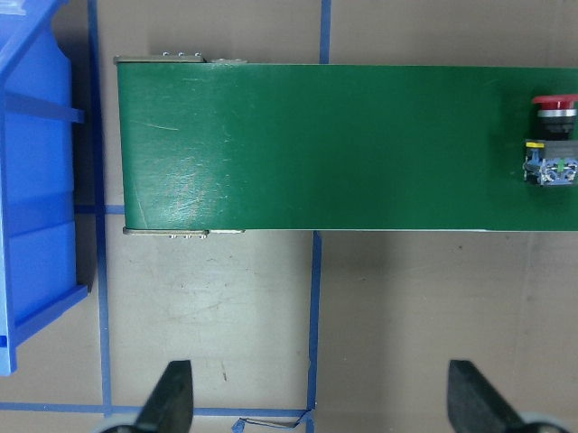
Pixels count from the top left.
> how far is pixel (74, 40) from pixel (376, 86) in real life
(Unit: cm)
31 cm
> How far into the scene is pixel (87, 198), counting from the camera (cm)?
45 cm
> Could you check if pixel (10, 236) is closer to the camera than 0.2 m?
no
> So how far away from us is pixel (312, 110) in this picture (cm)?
38 cm
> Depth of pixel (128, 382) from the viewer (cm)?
49 cm
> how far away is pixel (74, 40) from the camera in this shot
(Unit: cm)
43 cm
